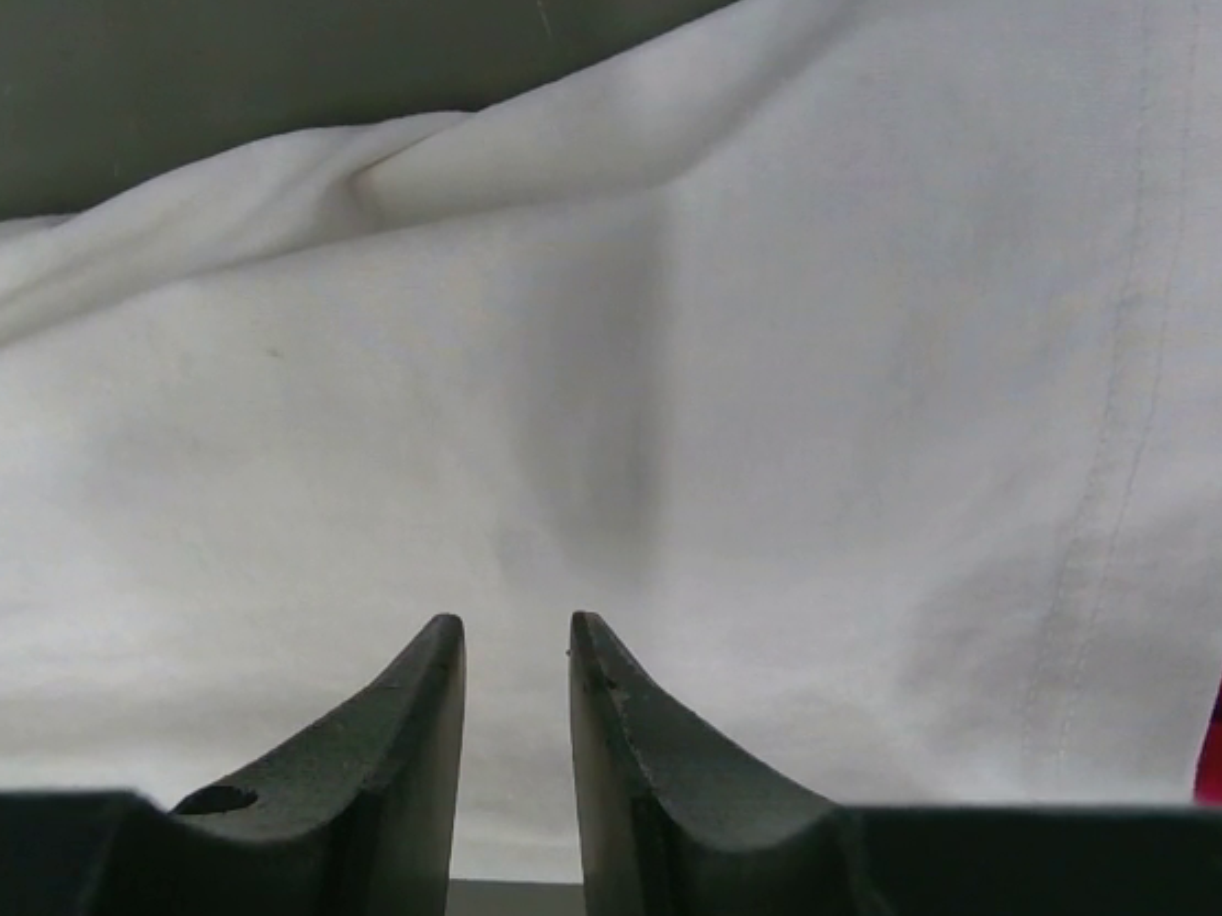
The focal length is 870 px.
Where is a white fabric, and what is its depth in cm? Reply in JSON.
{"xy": [793, 342], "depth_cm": 15.4}
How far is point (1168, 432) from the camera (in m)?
0.140
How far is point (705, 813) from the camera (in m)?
0.069
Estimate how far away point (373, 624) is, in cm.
19.1
